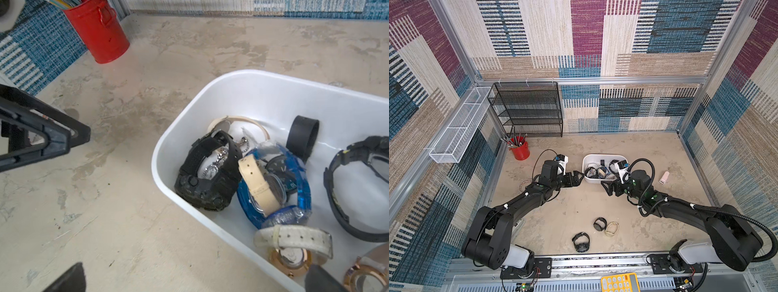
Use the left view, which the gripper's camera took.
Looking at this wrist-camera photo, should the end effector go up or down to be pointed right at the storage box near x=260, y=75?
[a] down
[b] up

b

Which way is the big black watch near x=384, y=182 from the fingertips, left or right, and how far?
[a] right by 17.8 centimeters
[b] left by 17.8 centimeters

a

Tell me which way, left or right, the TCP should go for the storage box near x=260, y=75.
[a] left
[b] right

b

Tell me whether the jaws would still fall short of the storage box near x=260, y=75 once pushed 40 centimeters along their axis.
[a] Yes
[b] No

b

